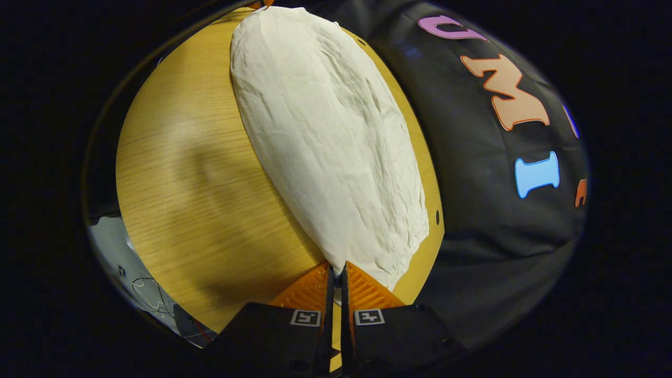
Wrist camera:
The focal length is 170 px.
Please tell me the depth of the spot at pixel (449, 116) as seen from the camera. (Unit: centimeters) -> 48.4 centimeters
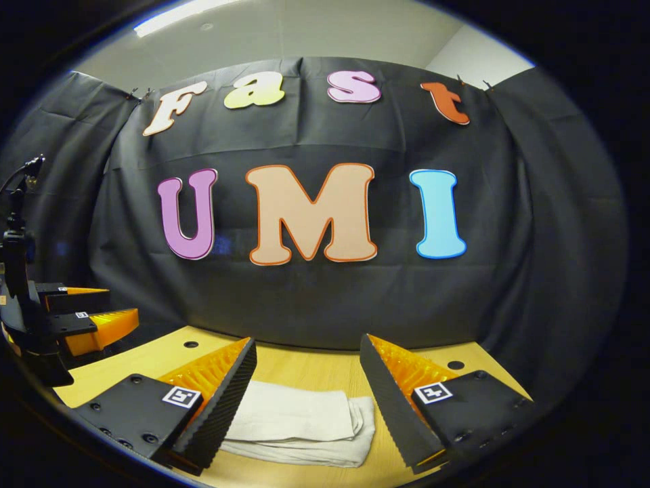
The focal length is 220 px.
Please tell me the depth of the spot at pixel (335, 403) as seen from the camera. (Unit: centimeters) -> 33.6 centimeters
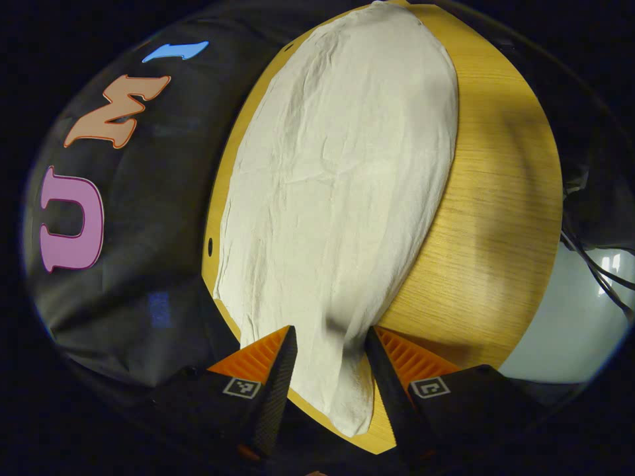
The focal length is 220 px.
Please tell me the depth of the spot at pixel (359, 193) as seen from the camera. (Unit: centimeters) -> 15.2 centimeters
